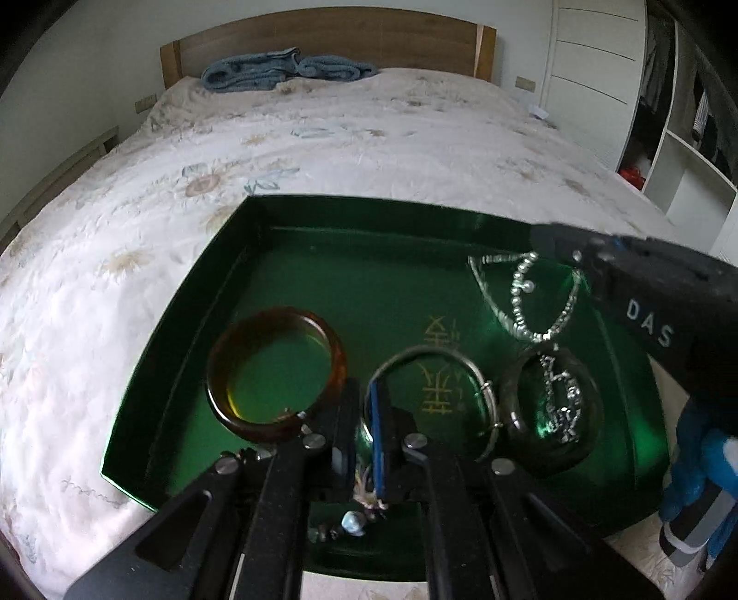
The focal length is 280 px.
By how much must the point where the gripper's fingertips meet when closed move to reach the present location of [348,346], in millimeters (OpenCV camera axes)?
(-9, -15, 24)

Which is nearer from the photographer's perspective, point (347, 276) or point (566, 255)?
point (566, 255)

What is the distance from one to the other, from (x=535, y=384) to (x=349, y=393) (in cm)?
10.6

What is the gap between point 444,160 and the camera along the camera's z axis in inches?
13.27

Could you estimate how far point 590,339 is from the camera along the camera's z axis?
0.161 meters

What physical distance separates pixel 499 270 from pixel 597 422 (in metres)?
0.131

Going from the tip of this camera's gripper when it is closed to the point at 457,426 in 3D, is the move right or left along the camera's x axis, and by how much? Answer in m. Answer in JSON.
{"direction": "right", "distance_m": 0.045}

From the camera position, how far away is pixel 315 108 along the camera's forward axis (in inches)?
23.91

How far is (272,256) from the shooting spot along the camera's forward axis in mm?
200

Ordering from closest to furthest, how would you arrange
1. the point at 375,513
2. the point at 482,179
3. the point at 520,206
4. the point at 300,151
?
the point at 375,513
the point at 520,206
the point at 482,179
the point at 300,151

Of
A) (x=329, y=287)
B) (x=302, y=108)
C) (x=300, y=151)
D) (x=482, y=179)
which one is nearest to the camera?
(x=329, y=287)

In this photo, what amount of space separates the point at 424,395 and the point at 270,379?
0.261 ft

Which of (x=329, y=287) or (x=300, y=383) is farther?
(x=329, y=287)

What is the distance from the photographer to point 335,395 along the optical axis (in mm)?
123

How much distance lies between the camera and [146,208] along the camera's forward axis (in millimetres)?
267

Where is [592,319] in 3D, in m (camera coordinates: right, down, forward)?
(0.180, 0.006, 0.172)

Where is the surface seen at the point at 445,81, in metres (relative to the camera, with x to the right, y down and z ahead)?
(0.345, -0.993, 0.890)

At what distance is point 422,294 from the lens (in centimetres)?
18.1

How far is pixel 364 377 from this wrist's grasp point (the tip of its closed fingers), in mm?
13

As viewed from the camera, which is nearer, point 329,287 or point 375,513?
point 375,513

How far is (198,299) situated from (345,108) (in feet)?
2.251

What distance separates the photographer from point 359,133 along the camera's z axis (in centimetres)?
41.2

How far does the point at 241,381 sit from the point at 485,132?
652 millimetres

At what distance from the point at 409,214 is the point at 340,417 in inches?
6.30

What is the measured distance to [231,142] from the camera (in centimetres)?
41.7

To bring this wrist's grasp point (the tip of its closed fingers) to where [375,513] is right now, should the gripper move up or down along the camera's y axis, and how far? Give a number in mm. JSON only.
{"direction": "down", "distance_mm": 49}

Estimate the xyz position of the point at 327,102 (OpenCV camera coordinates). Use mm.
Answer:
(-114, -624, 676)
